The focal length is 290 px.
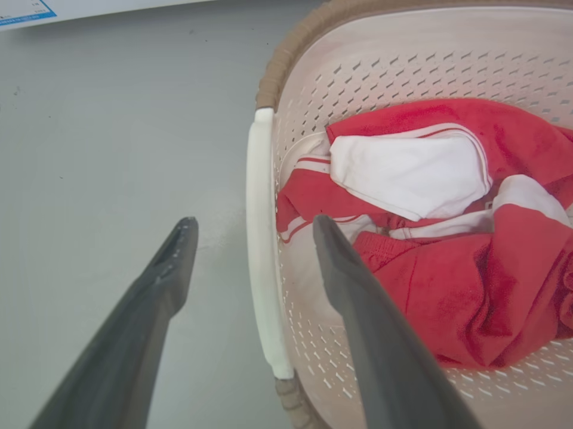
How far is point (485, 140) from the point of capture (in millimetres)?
268

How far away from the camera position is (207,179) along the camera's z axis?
313 mm

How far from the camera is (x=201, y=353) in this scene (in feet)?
1.001

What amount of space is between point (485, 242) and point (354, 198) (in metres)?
0.108

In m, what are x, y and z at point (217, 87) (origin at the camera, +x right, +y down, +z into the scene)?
(-0.076, -0.142, 0.315)

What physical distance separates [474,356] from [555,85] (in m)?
0.221

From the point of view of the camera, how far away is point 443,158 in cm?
25.8

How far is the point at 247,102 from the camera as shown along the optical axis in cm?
31.3

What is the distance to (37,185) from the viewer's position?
30.4 cm

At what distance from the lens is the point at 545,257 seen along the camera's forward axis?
232 mm

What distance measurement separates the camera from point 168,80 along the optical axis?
313 millimetres

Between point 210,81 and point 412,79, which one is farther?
point 210,81

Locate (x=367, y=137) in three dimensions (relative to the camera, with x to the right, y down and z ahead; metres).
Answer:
(0.072, -0.068, 0.263)

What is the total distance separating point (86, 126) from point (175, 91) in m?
0.109

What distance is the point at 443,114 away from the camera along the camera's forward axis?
0.856ft

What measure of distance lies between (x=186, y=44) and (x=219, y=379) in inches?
14.52

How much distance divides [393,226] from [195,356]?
0.787ft

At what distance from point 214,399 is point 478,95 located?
15.13 inches

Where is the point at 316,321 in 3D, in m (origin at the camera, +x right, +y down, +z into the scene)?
(0.025, 0.090, 0.250)

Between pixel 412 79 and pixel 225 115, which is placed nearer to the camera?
pixel 412 79
